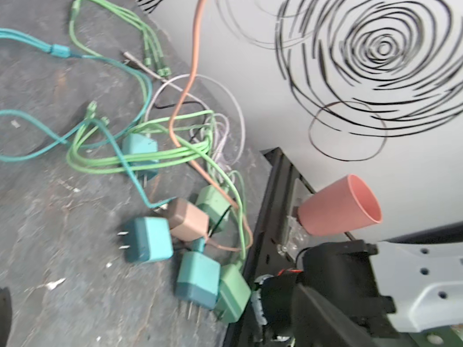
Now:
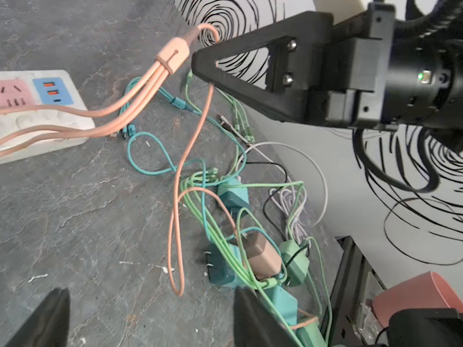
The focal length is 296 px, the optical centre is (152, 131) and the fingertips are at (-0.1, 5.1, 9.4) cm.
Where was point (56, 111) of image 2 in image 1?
out of view
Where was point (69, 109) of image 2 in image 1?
out of view
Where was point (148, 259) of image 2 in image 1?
[24, 283]
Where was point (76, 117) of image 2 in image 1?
out of view
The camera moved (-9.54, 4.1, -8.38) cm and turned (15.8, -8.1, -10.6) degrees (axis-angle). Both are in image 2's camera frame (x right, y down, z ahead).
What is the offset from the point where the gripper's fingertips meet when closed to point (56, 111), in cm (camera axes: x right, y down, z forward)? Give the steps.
Match in image 1: out of view, so can't triangulate
Depth: about 29.5 cm
Right of the camera = (x - centre x) * depth / focal length = (56 - 152) * 29.5 / 296 = -9.6 cm
Down from the camera = (y - centre y) * depth / focal length = (111 - 131) * 29.5 / 296 = -2.0 cm
From the fingertips = (right, down, depth) - fingertips = (-9.6, -2.0, 29.5) - (-0.1, 5.1, 9.4) = (-9.5, -7.1, 20.1) cm
Would the fingertips close on that exact spot? no
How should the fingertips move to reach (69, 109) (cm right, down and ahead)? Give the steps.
Match in image 1: out of view, so can't triangulate
Depth: about 29.5 cm
Right of the camera = (x - centre x) * depth / focal length = (69 - 152) * 29.5 / 296 = -8.3 cm
Down from the camera = (y - centre y) * depth / focal length = (109 - 131) * 29.5 / 296 = -2.2 cm
From the fingertips = (right, down, depth) - fingertips = (-8.3, -2.2, 29.5) - (-0.1, 5.1, 9.4) = (-8.2, -7.3, 20.1) cm
Would the fingertips close on that exact spot? no
